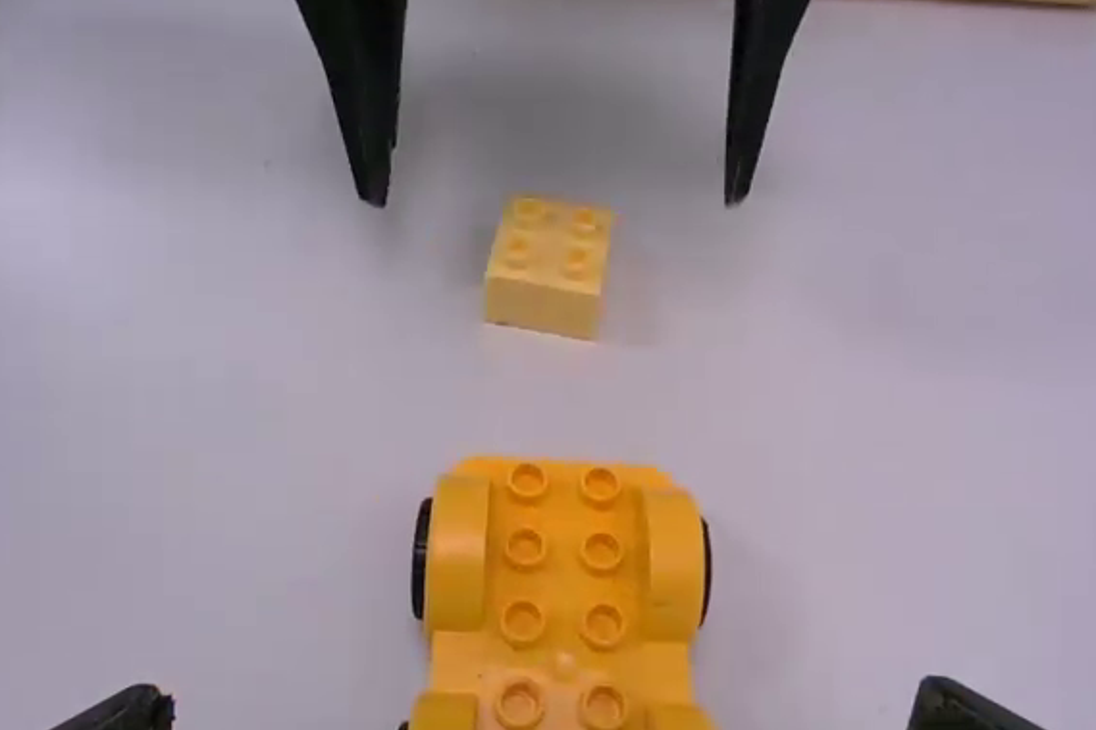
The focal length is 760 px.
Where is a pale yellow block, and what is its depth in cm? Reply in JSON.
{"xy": [553, 247], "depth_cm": 21.3}
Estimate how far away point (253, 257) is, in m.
0.230
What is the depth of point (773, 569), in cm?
18.5
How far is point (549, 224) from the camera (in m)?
0.218
